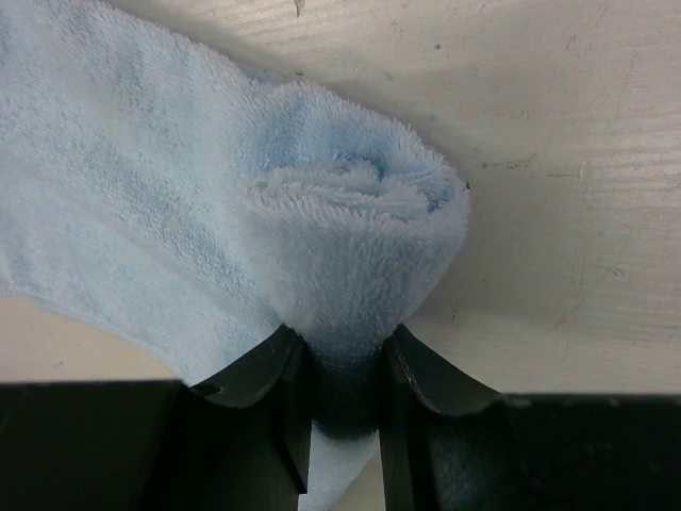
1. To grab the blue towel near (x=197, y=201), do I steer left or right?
left
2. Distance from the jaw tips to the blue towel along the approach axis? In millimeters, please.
approx. 40 mm
